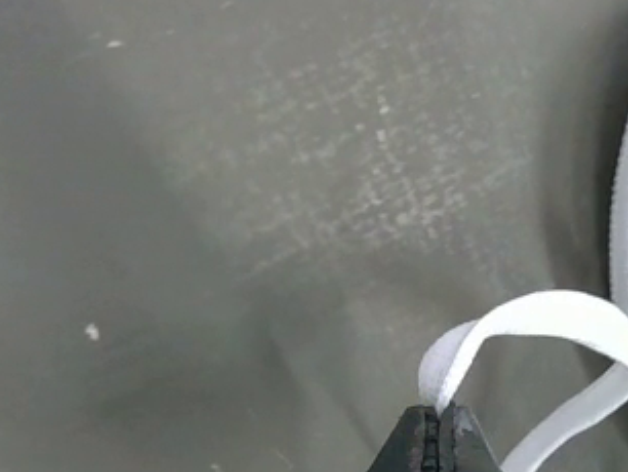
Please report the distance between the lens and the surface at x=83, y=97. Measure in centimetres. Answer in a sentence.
Along the camera's viewing axis, the surface at x=83, y=97 is 15.1 centimetres out.
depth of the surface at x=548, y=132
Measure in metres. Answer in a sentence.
The surface at x=548, y=132 appears at a camera distance of 0.188 metres.
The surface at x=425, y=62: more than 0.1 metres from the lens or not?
yes
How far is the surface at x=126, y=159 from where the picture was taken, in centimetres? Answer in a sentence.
The depth of the surface at x=126, y=159 is 15.4 centimetres.
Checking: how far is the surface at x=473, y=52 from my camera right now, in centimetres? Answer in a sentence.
The surface at x=473, y=52 sits 17.9 centimetres from the camera.
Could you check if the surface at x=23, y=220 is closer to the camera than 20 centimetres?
yes
